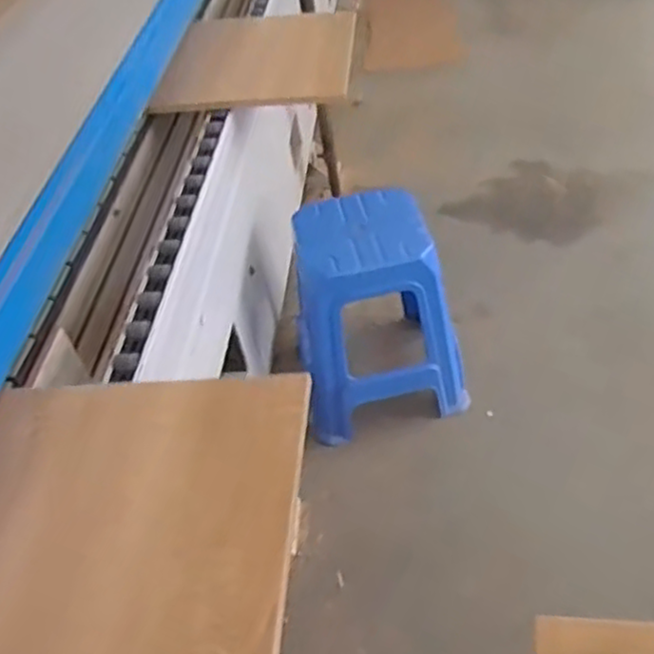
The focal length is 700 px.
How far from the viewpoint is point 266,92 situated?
1161mm

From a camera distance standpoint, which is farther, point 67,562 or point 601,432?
point 601,432

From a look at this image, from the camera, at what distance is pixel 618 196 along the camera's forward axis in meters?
2.159

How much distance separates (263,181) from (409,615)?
1062 mm

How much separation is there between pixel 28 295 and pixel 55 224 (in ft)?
0.344

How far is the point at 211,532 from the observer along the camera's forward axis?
1.884 feet

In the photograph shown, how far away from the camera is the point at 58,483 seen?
0.632 meters

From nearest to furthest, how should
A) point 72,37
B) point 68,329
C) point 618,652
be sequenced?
1. point 618,652
2. point 68,329
3. point 72,37

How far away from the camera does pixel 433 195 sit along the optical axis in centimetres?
234.6

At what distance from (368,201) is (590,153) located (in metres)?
1.091

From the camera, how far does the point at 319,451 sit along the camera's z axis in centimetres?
160.9

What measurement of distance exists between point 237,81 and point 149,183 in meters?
0.227

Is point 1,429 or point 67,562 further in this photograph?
point 1,429

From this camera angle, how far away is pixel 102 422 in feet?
2.214

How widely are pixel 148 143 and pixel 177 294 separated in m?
0.370

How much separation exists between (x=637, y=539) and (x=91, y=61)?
1401mm

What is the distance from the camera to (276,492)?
0.593 meters

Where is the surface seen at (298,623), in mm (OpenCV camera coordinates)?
(-52, 582, 1342)

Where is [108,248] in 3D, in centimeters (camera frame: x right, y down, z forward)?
(-27.9, -9.7, 98.4)

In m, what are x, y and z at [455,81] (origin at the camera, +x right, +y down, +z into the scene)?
(0.425, -0.778, 2.308)

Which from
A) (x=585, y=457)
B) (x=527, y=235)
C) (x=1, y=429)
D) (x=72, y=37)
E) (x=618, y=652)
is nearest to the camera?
(x=618, y=652)

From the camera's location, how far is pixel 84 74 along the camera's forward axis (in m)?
1.021

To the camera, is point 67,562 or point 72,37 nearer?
point 67,562
